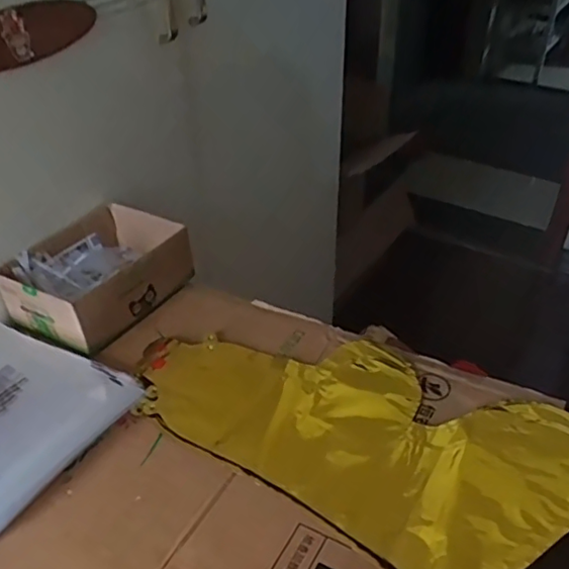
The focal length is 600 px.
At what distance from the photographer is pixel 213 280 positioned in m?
1.384

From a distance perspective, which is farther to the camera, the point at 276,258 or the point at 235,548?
the point at 276,258

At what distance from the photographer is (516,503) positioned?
19.50 inches

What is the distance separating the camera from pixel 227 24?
1.353m

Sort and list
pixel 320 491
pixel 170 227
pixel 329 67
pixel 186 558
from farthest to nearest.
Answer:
pixel 329 67
pixel 170 227
pixel 320 491
pixel 186 558

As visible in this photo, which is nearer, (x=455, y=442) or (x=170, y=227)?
(x=455, y=442)

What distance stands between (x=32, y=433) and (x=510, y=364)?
72.20 inches

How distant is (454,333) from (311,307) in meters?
0.791

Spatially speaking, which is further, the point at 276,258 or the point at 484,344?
the point at 484,344

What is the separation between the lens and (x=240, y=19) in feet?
4.397

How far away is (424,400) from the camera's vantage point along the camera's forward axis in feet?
1.977

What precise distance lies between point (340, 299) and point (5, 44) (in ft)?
5.061

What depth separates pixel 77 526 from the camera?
1.584 feet

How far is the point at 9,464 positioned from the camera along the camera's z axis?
53.4 centimetres

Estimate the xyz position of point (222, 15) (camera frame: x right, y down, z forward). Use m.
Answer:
(-0.125, -0.543, 1.340)

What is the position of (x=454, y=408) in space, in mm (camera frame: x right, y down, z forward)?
(171, 126, 590)

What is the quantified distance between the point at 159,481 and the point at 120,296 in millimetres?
228

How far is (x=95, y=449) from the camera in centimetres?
55.8

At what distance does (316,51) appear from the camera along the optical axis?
1283 mm

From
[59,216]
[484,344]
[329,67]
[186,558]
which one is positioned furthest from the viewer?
[484,344]

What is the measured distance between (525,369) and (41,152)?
174.3 cm

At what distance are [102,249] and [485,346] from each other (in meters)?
1.650

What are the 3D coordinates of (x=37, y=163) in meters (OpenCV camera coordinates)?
(-0.331, -0.158, 0.853)
